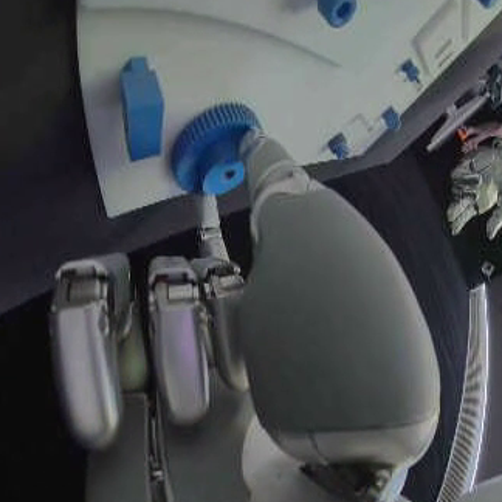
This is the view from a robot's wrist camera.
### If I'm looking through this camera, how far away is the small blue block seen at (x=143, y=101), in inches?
2.1 in

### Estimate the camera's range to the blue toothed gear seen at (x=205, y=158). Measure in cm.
11.3 cm

